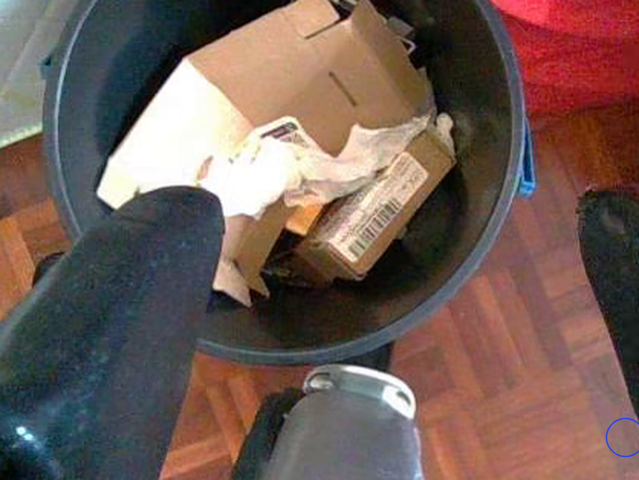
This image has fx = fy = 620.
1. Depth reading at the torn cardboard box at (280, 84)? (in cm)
about 46.8 cm
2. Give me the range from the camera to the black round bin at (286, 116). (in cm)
about 48.6 cm
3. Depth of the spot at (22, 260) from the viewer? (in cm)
about 70.2 cm
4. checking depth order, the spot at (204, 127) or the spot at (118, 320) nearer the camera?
the spot at (118, 320)
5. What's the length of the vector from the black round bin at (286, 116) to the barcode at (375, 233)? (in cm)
about 11.7 cm
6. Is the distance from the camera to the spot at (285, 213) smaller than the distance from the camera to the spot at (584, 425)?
yes
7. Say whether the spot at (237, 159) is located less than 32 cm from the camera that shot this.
no
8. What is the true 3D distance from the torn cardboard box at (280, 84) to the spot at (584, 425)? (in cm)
about 47.9 cm
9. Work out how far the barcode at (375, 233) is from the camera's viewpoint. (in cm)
about 49.7 cm
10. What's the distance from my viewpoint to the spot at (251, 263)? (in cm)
about 51.0 cm
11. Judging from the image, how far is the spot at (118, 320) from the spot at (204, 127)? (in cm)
about 42.8 cm
